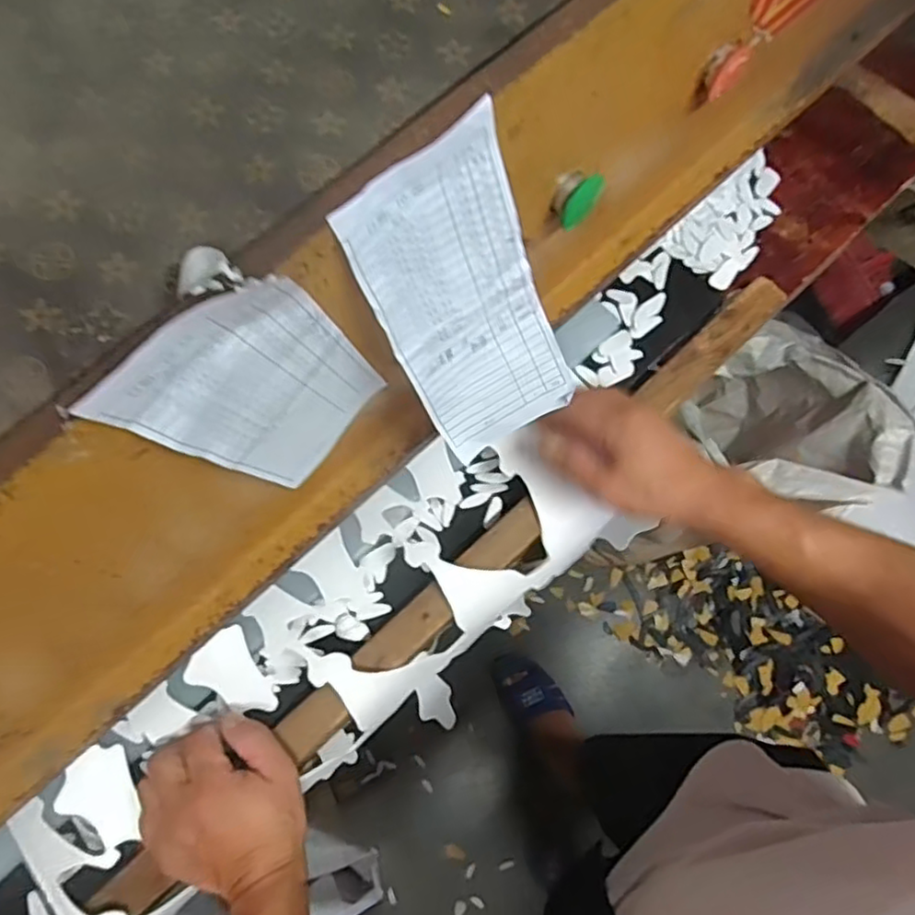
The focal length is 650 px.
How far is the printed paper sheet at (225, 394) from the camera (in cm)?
34.1
